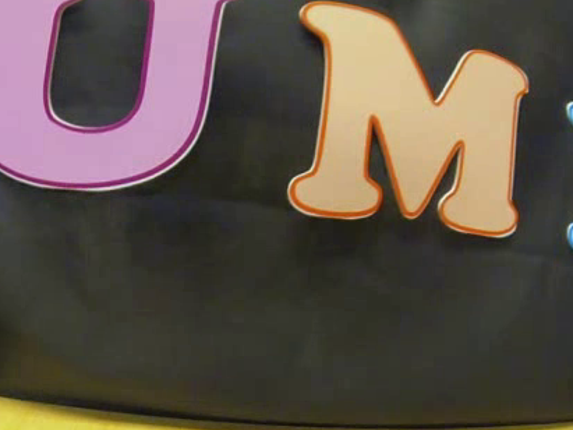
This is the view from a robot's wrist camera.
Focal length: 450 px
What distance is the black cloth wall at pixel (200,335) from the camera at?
Maybe 18.0 inches.
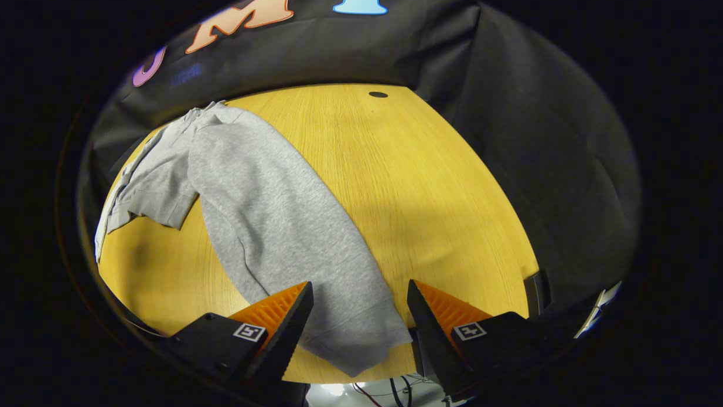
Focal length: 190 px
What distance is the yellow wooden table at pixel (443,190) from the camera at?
Maybe 9.5 inches.
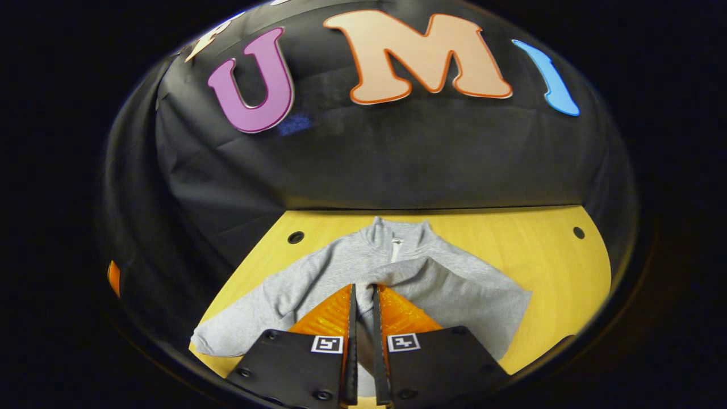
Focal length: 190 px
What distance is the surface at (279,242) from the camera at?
Maybe 21.3 inches.
